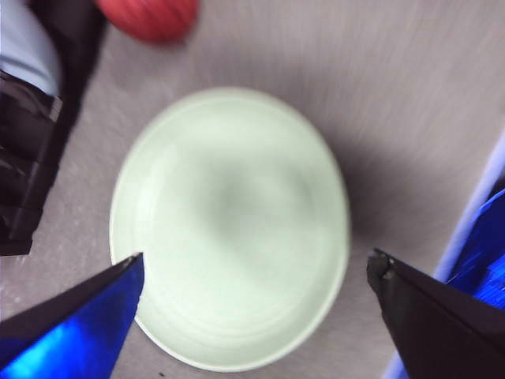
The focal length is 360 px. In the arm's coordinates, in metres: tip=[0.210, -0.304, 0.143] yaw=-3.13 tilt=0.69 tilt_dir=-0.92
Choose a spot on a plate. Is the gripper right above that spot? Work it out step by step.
Plate: pixel (230, 228)
Spot straight below the gripper: (346, 257)
Error right in the image ≈ -0.092 m
Error up in the image ≈ 0.024 m
Image right, in the arm's axes = (cos(yaw), sin(yaw)) = (cos(-3.13), sin(-3.13)) = (-1.000, -0.012)
Image up, in the arm's axes = (-sin(yaw), cos(yaw)) = (0.012, -1.000)
Move = error right · image right + error up · image up = -0.092 · (-1.000, -0.012) + 0.024 · (0.012, -1.000) = (0.092, -0.023) m
Target = tip + move = (0.210, -0.304) + (0.092, -0.023) = (0.302, -0.327) m
Length of the move = √(0.092² + (-0.023)²) = 0.095 m
Lined up (within 0.02 m)? 0.095 ≥ 0.02, so no
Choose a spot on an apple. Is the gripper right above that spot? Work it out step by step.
Apple: pixel (149, 18)
Spot straight below the gripper: (346, 257)
Error right in the image ≈ -0.126 m
Error up in the image ≈ 0.184 m
Image right, in the arm's axes = (cos(yaw), sin(yaw)) = (cos(-3.13), sin(-3.13)) = (-1.000, -0.012)
Image up, in the arm's axes = (-sin(yaw), cos(yaw)) = (0.012, -1.000)
Move = error right · image right + error up · image up = -0.126 · (-1.000, -0.012) + 0.184 · (0.012, -1.000) = (0.128, -0.182) m
Target = tip + move = (0.210, -0.304) + (0.128, -0.182) = (0.338, -0.486) m
Length of the move = √(0.128² + (-0.182)²) = 0.223 m
Lined up (within 0.02 m)? 0.223 ≥ 0.02, so no
